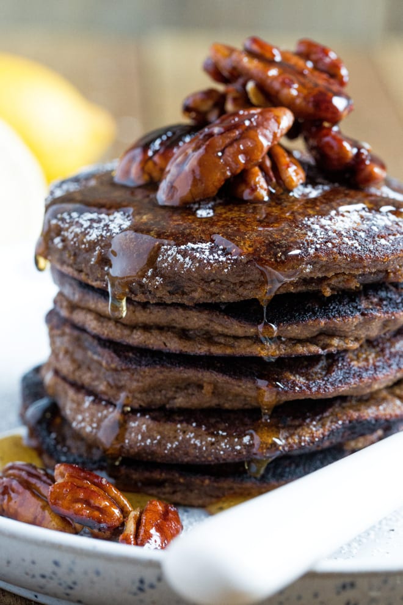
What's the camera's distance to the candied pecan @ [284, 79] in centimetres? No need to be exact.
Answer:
About 28 cm.
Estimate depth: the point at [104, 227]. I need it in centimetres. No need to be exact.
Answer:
26 cm, roughly.
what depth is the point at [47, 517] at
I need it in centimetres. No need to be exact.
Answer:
25 cm or so.
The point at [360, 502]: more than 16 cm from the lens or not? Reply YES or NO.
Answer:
YES.
